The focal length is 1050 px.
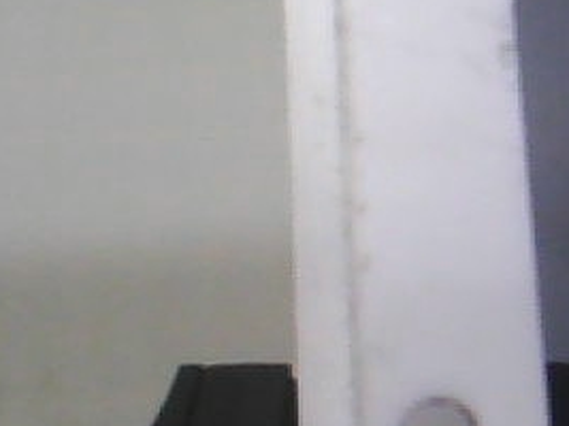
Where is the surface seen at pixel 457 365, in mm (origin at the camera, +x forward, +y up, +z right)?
(86, -12, 14)

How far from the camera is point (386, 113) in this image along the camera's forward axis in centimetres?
9.3

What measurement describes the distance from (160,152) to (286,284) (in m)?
0.058

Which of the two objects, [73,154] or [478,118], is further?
[73,154]

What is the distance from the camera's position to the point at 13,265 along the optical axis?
0.315m

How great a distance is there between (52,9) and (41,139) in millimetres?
68

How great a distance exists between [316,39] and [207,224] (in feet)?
0.758

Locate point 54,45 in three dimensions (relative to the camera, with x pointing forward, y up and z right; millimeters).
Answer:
(370, 58, -79)

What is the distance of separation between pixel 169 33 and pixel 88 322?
11.7 centimetres

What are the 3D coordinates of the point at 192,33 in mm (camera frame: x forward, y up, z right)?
(372, 63, -32)

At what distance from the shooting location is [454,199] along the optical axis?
3.57 inches

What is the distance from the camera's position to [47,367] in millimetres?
300

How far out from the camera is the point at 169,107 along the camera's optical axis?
0.349 meters

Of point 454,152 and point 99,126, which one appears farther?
point 99,126

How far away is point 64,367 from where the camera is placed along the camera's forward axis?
0.300 meters

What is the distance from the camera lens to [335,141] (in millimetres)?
94

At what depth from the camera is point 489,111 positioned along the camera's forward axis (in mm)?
93

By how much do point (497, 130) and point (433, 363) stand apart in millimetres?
22

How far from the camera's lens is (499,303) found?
0.088 m

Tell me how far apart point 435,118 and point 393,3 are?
0.011 meters
